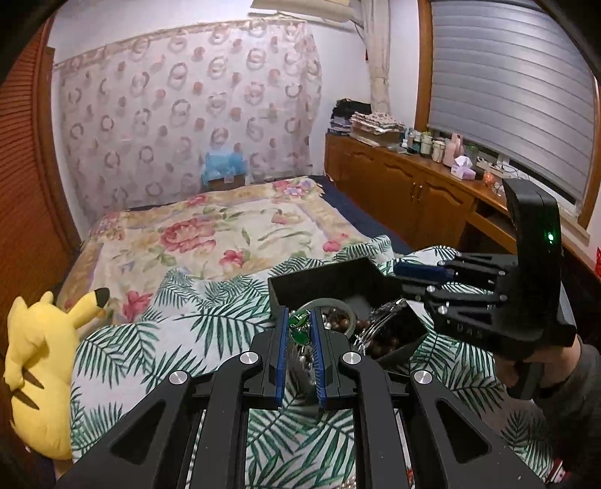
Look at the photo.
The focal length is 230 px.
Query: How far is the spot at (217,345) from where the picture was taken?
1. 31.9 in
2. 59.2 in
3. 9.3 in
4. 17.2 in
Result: 3
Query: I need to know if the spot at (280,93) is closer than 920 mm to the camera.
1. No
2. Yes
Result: 1
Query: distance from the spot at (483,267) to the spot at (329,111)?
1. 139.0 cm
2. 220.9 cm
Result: 2
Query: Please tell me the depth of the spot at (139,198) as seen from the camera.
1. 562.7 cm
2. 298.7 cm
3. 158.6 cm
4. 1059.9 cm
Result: 3
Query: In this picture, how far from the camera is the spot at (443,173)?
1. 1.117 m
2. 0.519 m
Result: 1
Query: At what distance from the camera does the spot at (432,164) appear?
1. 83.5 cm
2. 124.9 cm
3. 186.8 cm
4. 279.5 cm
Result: 2
